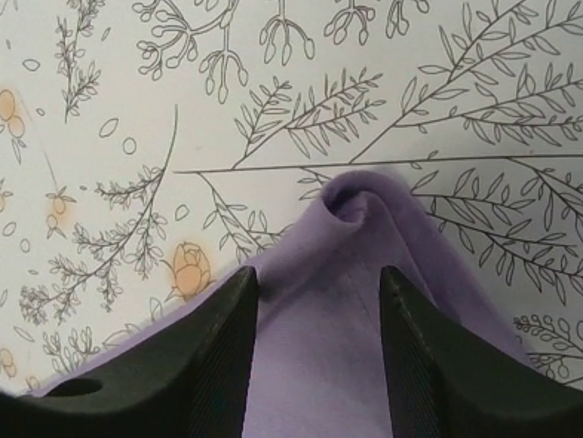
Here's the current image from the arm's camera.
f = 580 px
Is the spot at column 432, row 232 further back in the scene than the spot at column 100, row 170? (Y/N)
N
Any idea how far the spot at column 432, row 232 is from the spot at column 100, row 170?
A straight line from the spot at column 432, row 232 to the spot at column 100, row 170 would be 124 mm long.
What distance separates the spot at column 89, row 54 from the camera?
The distance from the camera to the spot at column 89, row 54 is 203 mm.
How far does the camera sit from the spot at column 86, row 383?
From the viewpoint of this photo, the spot at column 86, row 383 is 77 mm away.
How far from the camera would you say the spot at column 525, row 122 is?
The depth at the spot at column 525, row 122 is 131 mm.
How far back from the lens is the spot at column 505, row 104?
From where the picture was taken, the spot at column 505, row 104 is about 132 mm away.
Please estimate how far the spot at column 14, row 135 lies from the spot at column 89, row 54.
As the crow flies, the spot at column 14, row 135 to the spot at column 89, row 54 is 57 mm.
